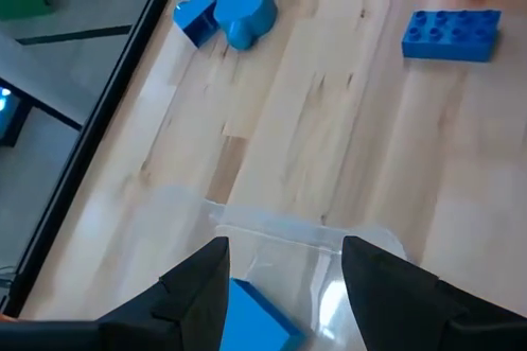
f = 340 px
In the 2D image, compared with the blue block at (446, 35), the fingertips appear lower.
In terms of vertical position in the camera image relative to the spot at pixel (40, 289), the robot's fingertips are further up.
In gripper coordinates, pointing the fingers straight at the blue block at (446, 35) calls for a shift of 14.2cm to the right and 8.1cm up.
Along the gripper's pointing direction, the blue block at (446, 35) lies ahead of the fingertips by 20.0cm.
